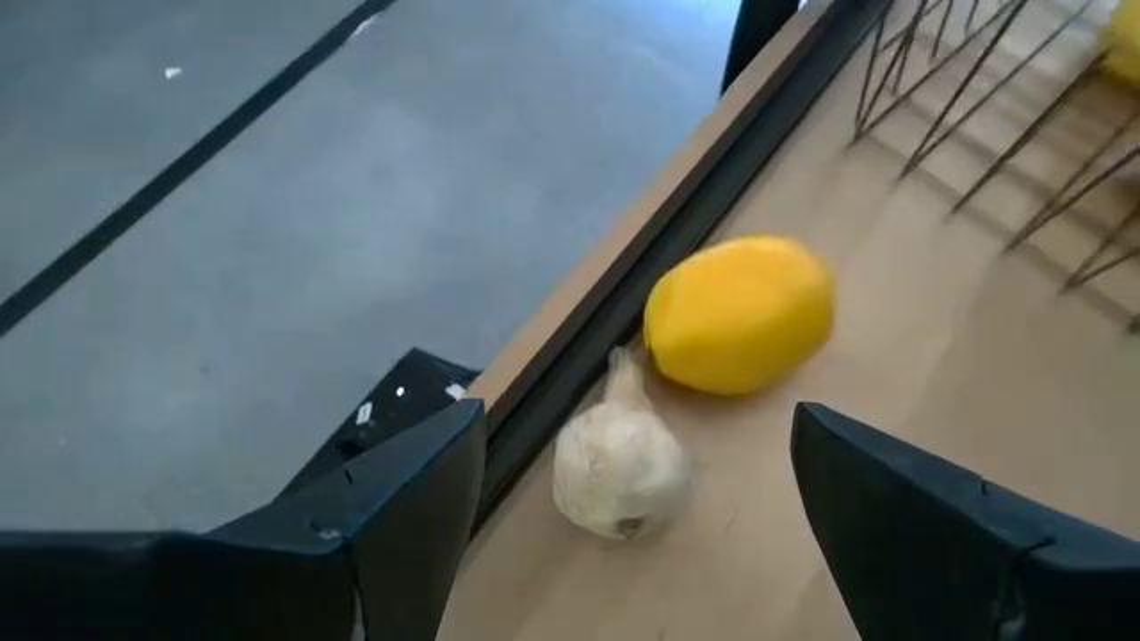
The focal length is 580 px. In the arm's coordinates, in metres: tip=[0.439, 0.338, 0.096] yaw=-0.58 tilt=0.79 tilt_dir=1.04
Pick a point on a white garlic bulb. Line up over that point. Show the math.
White garlic bulb: pixel (618, 467)
Going straight down, the gripper lands at: (623, 483)
Gap right in the image ≈ -0.001 m
Gap up in the image ≈ 0.005 m
Image right, in the arm's axes = (cos(yaw), sin(yaw)) = (cos(-0.58), sin(-0.58)) = (0.836, -0.548)
Image up, in the arm's axes = (-sin(yaw), cos(yaw)) = (0.548, 0.836)
Move = gap right × image right + gap up × image up = -0.001 × (0.836, -0.548) + 0.005 × (0.548, 0.836) = (0.002, 0.005) m
Goal = tip + move = (0.439, 0.338) + (0.002, 0.005) = (0.441, 0.343) m
Distance to move = √(0.002² + 0.005²) = 0.005 m
Lined up to begin with (within 0.02 m)? 0.005 < 0.02, so yes
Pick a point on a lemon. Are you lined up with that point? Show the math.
Lemon: pixel (740, 316)
Going straight down, the gripper lands at: (623, 483)
Gap right in the image ≈ 0.039 m
Gap up in the image ≈ 0.052 m
Image right, in the arm's axes = (cos(yaw), sin(yaw)) = (cos(-0.58), sin(-0.58)) = (0.836, -0.548)
Image up, in the arm's axes = (-sin(yaw), cos(yaw)) = (0.548, 0.836)
Move = gap right × image right + gap up × image up = 0.039 × (0.836, -0.548) + 0.052 × (0.548, 0.836) = (0.061, 0.022) m
Goal = tip + move = (0.439, 0.338) + (0.061, 0.022) = (0.500, 0.360) m
Distance to move = √(0.061² + 0.022²) = 0.065 m
Lined up (within 0.02 m)? 0.065 ≥ 0.02, so no
